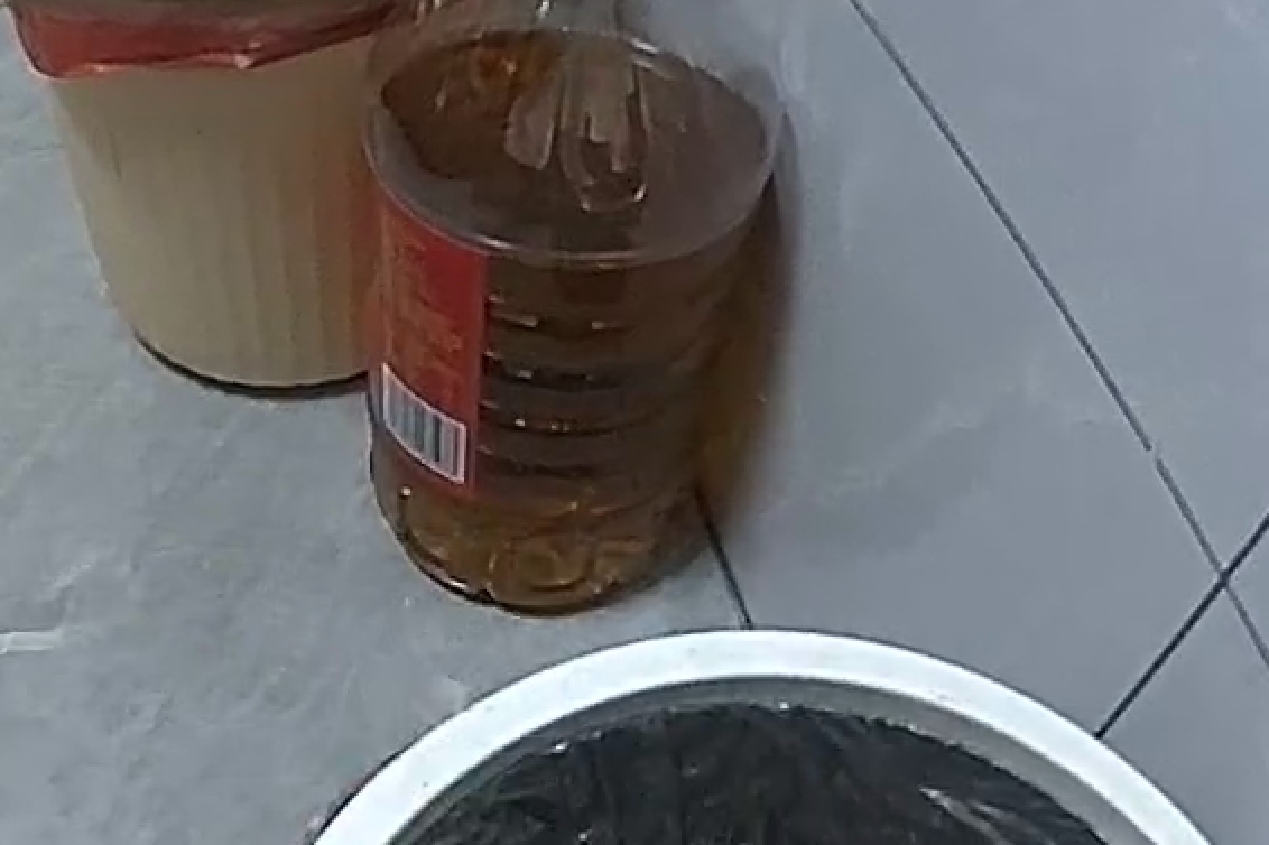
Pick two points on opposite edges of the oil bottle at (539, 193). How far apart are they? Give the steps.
Physical size ≈ 14.3 cm
Edges: (375, 193), (763, 193)
Apparent size = 763 - 375 = 388 px
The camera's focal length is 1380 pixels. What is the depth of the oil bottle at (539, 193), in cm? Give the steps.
Distance = focal length · physical size / apparent size = 1380 · 14.3 / 388 = 50.9 cm
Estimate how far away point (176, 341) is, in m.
0.67
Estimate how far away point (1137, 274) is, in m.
0.33
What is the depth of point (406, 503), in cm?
61.8
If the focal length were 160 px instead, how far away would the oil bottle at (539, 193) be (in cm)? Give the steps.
Distance = focal length · physical size / apparent size = 160 · 14.3 / 388 = 5.9 cm
